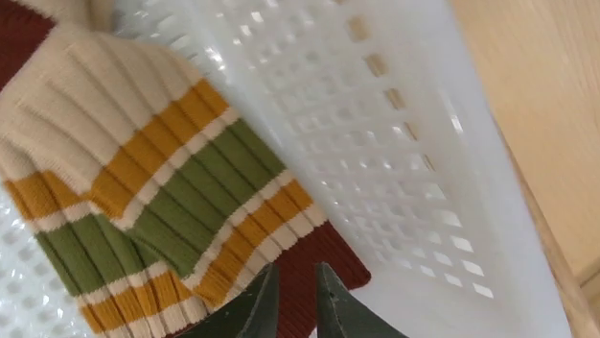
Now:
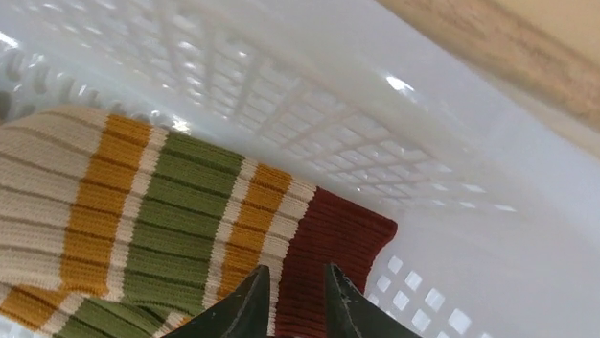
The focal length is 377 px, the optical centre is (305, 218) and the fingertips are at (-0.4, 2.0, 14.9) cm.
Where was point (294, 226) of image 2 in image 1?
[293, 241]
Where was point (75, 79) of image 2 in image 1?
[186, 33]
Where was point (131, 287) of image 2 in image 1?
[143, 224]
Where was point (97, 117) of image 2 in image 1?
[192, 73]
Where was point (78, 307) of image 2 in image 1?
[79, 218]
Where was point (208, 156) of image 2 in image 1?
[259, 151]
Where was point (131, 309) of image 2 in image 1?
[125, 242]
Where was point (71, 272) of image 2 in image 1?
[103, 185]
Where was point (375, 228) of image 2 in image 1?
[354, 271]
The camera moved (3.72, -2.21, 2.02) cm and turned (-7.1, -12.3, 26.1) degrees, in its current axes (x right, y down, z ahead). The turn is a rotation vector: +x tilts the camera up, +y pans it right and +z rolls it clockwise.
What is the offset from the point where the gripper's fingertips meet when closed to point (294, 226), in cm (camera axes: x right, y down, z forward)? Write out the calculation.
Match in image 1: (293, 241)
Lens distortion: small
Corrected for the turn = (293, 241) rotated by (7.1, 12.3, -26.1) degrees = (373, 180)
Shift in x = 373 - 294 = 79 px
Pixels from centre = 373 - 305 = 68 px
Depth = (focal length × move right - pixels from centre × move ahead) / shift = (377 × 3.72 - 68 × 2.02) / 79 = (1402.44 - 137.36) / 79 = 1265.08 / 79 = 16.0 cm
Right of the camera = (x - centre x) × depth / focal length = (294 - 305) × 16.0 / 377 = -0.5 cm
Down from the camera = (y - centre y) × depth / focal length = (226 - 218) × 16.0 / 377 = 0.3 cm
Offset = (right, down, depth) - fingertips = (-0.5, 0.3, 16.0) - (-0.4, 2.0, 14.9) = (-0.1, -1.7, 1.1) cm
Between the fingers? no
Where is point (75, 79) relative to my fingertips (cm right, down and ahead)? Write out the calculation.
Match in image 1: (186, 33)
Lens distortion: small
Corrected for the turn = (186, 33) rotated by (7.1, 12.3, -26.1) degrees = (186, 42)
Shift in x = 186 - 75 = 111 px
Pixels from centre = 186 - 305 = -119 px
Depth = (focal length × move right - pixels from centre × move ahead) / shift = (377 × 3.72 - (-119) × 2.02) / 111 = (1402.44 - (-240.38)) / 111 = 1642.82 / 111 = 14.8 cm
Right of the camera ≈ -9.2 cm
Down from the camera ≈ -5.5 cm
Offset = (right, down, depth) - fingertips = (-9.2, -5.5, 14.8) - (-0.4, 2.0, 14.9) = (-8.8, -7.5, -0.1) cm
Between the fingers? no
